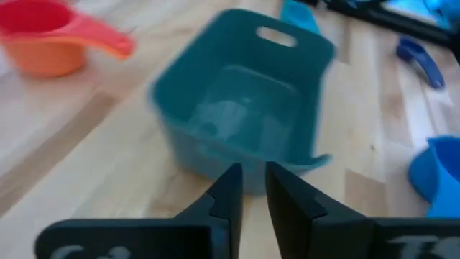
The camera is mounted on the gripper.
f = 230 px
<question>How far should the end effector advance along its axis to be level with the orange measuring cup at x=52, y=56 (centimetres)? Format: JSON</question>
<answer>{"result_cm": 16.7}</answer>
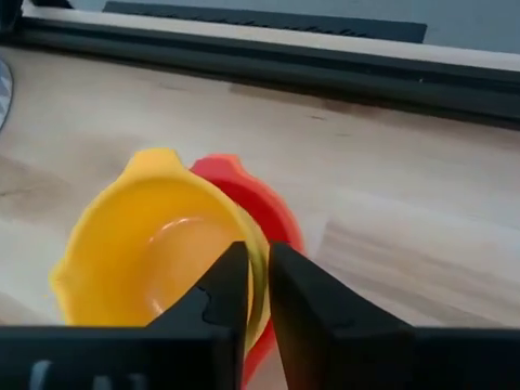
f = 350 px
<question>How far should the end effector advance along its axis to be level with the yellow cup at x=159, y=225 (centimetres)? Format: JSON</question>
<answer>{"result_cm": 2.3}</answer>
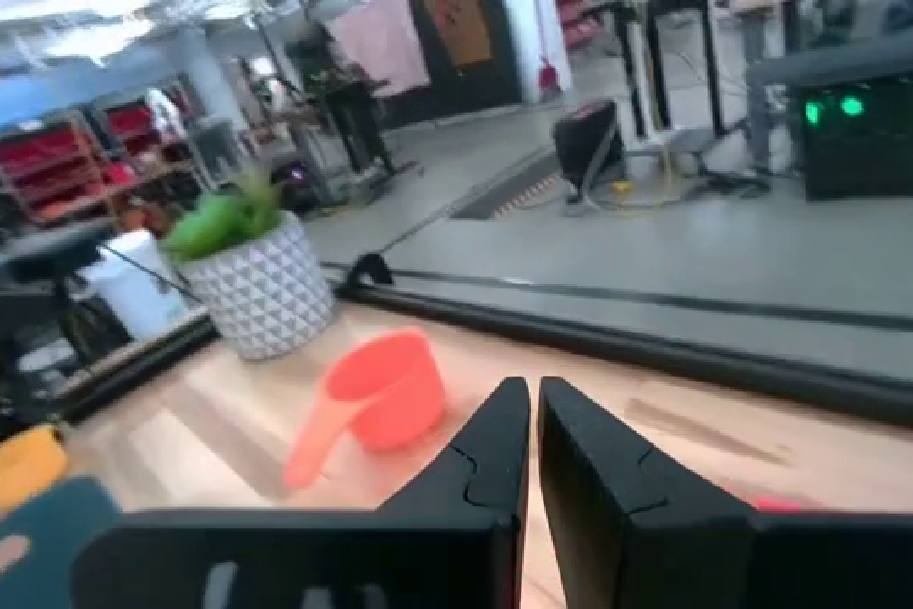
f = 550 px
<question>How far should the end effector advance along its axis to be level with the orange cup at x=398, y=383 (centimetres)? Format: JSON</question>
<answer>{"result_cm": 23.9}</answer>
